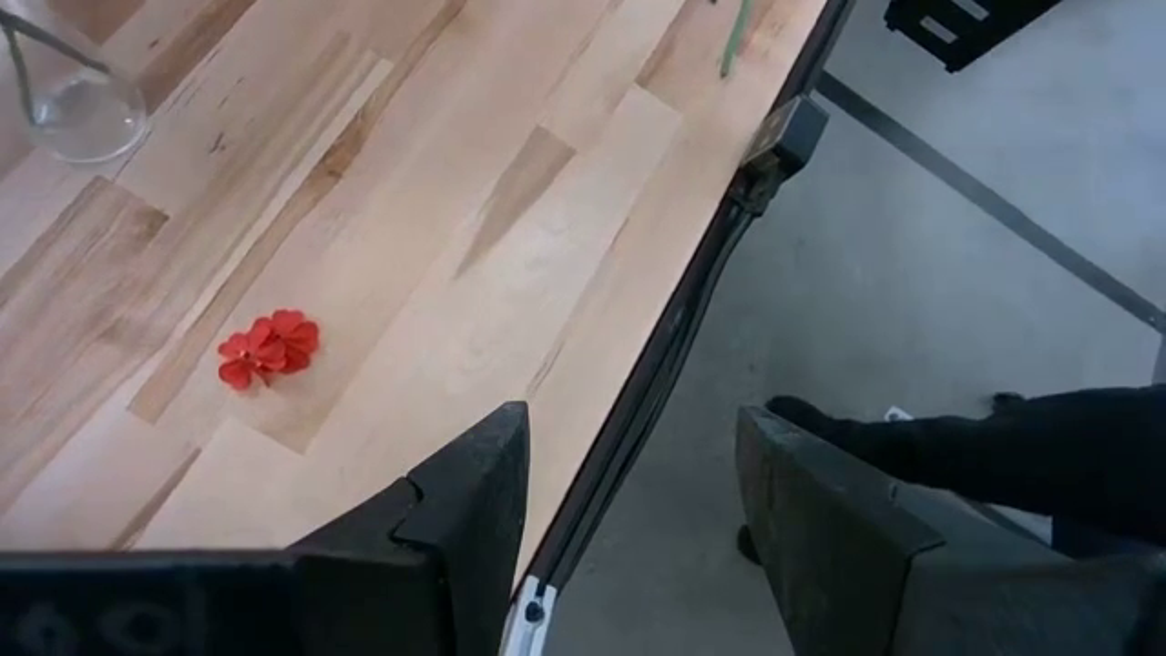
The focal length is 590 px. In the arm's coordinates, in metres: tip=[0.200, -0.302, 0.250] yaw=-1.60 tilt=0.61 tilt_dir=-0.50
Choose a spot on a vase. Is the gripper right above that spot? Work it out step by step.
Vase: pixel (82, 106)
Going straight down, the gripper lands at: (475, 443)
Gap right in the image ≈ -0.222 m
Gap up in the image ≈ 0.183 m
Image right, in the arm's axes = (cos(yaw), sin(yaw)) = (cos(-1.60), sin(-1.60)) = (-0.029, -1.000)
Image up, in the arm's axes = (-sin(yaw), cos(yaw)) = (1.000, -0.029)
Move = gap right × image right + gap up × image up = -0.222 × (-0.029, -1.000) + 0.183 × (1.000, -0.029) = (0.189, 0.217) m
Target = tip + move = (0.200, -0.302) + (0.189, 0.217) = (0.389, -0.085) m
Distance to move = √(0.189² + 0.217²) = 0.288 m
Lined up (within 0.02 m)? 0.288 ≥ 0.02, so no
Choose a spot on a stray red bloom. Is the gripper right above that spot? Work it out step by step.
Stray red bloom: pixel (274, 348)
Going straight down, the gripper lands at: (475, 443)
Gap right in the image ≈ -0.112 m
Gap up in the image ≈ 0.051 m
Image right, in the arm's axes = (cos(yaw), sin(yaw)) = (cos(-1.60), sin(-1.60)) = (-0.029, -1.000)
Image up, in the arm's axes = (-sin(yaw), cos(yaw)) = (1.000, -0.029)
Move = gap right × image right + gap up × image up = -0.112 × (-0.029, -1.000) + 0.051 × (1.000, -0.029) = (0.054, 0.111) m
Target = tip + move = (0.200, -0.302) + (0.054, 0.111) = (0.254, -0.191) m
Distance to move = √(0.054² + 0.111²) = 0.123 m
Lined up (within 0.02 m)? 0.123 ≥ 0.02, so no
